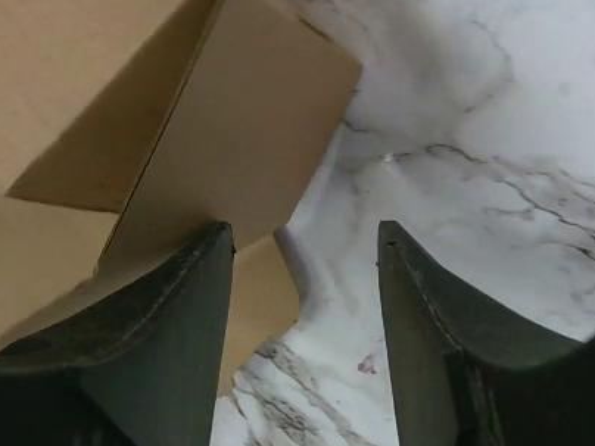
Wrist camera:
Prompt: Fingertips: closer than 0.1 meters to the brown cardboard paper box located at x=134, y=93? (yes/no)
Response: Yes

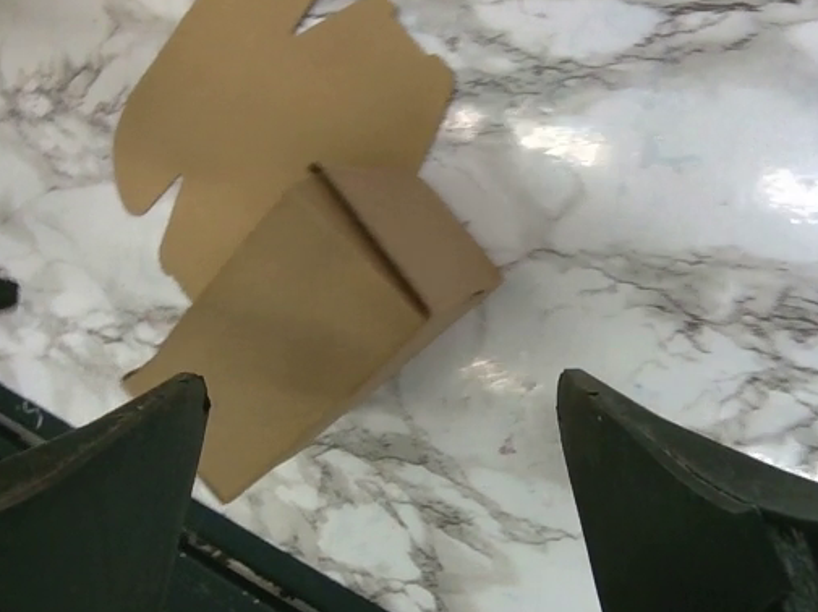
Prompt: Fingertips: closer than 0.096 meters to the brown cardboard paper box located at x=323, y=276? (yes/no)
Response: Yes

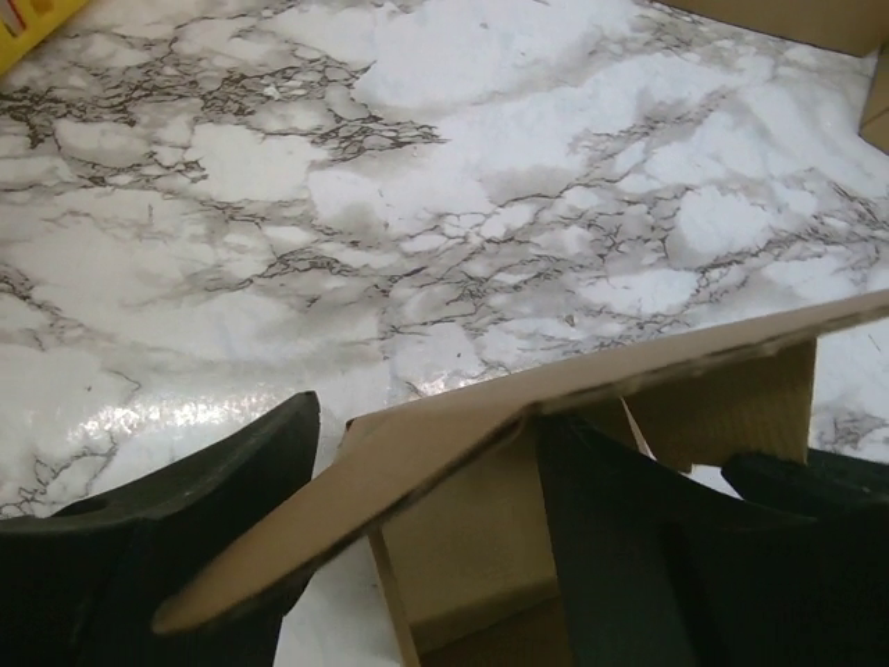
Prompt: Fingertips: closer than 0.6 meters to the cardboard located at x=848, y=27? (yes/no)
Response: Yes

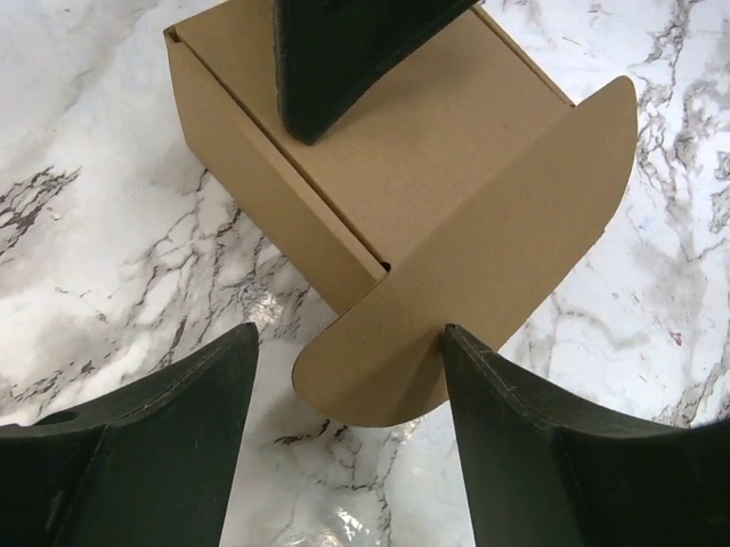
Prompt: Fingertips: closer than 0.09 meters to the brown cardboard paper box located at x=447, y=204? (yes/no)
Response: Yes

